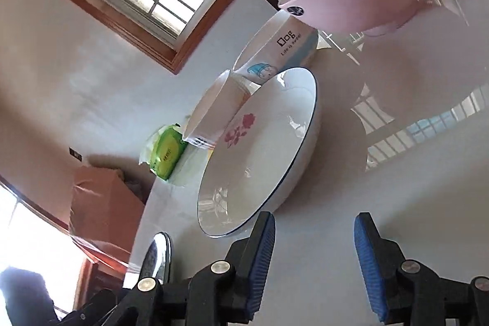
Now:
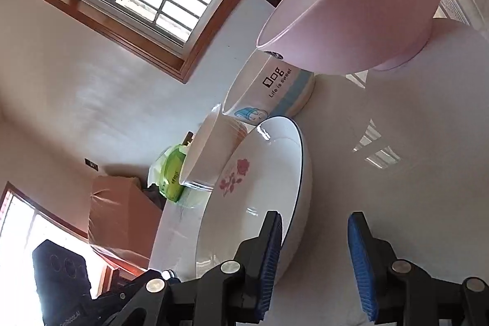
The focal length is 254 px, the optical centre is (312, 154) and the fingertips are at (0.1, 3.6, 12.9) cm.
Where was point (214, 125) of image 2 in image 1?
[223, 86]
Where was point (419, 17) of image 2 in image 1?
out of view
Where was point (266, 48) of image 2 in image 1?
[289, 4]
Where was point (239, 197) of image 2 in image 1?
[241, 152]
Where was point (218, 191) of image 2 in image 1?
[222, 144]
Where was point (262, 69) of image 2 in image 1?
[278, 30]
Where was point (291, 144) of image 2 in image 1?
[304, 93]
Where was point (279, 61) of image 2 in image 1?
[294, 22]
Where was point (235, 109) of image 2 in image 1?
[248, 65]
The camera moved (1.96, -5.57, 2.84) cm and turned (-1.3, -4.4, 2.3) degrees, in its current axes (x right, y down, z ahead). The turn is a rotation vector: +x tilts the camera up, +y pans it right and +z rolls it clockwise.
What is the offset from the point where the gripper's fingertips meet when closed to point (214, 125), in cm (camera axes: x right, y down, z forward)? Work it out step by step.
In image 1: (223, 86)
Lens distortion: too large to triangulate
Depth ≈ 26.0 cm
Right of the camera ≈ -10.6 cm
Down from the camera ≈ -3.1 cm
Offset = (right, down, depth) - fingertips = (-10.6, -3.1, 26.0) - (0.1, 3.6, 12.9) = (-10.7, -6.7, 13.1) cm
Between the fingers? no
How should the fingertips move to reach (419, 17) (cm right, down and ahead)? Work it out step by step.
In image 1: out of view, so can't triangulate
Depth ≈ 11.5 cm
Right of the camera ≈ 5.8 cm
Down from the camera ≈ -7.5 cm
Offset = (right, down, depth) - fingertips = (5.8, -7.5, 11.5) - (0.1, 3.6, 12.9) = (5.7, -11.1, -1.4) cm
Between the fingers? no
